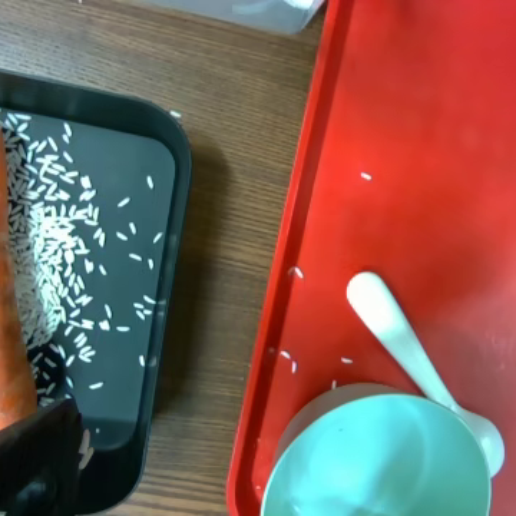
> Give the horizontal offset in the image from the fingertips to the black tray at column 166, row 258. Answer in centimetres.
7.5 left
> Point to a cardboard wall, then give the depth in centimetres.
No cardboard wall in this image
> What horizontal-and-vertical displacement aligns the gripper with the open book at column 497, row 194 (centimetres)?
Not in view
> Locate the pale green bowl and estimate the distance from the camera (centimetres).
column 377, row 459, 27.5 centimetres
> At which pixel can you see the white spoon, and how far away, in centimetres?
column 406, row 351, 27.1 centimetres
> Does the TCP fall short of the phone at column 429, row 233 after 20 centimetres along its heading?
No phone visible
